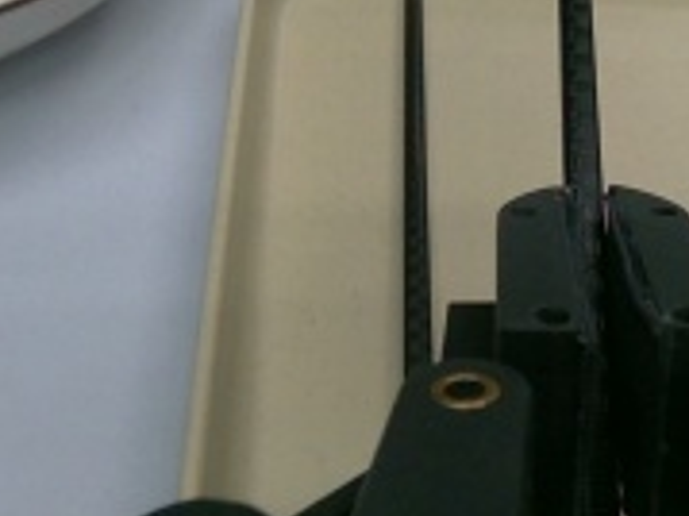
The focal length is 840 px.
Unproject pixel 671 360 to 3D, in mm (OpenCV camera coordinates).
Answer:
(29, 9, 71)

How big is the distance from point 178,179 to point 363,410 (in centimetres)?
6.8

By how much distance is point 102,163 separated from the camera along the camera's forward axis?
0.18 metres

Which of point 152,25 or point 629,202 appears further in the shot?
point 152,25

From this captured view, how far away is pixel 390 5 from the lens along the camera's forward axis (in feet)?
0.72

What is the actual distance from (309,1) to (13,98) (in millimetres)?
73

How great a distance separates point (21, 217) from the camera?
0.17 metres

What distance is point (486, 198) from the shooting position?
177mm

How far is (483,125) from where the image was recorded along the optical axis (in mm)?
191

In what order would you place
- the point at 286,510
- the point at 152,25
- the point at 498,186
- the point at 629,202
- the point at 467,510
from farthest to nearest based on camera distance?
the point at 152,25, the point at 498,186, the point at 286,510, the point at 629,202, the point at 467,510

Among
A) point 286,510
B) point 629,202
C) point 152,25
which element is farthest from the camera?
point 152,25

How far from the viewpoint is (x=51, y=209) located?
0.18m

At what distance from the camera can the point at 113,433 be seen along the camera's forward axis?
0.15 metres

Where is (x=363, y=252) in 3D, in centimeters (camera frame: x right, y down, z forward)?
(0.4, -0.1, 16.7)

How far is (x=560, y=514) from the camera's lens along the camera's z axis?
0.08 m

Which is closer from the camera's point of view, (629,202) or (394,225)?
(629,202)

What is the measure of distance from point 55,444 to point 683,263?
106 millimetres

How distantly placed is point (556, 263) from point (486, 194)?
9.6 centimetres

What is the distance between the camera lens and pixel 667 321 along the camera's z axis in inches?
2.82

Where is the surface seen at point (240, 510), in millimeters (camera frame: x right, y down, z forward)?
(-7, 18, 64)

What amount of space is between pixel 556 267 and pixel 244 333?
0.262 ft

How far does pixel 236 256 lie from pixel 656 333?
0.323 ft

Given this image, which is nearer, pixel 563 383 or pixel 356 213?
pixel 563 383
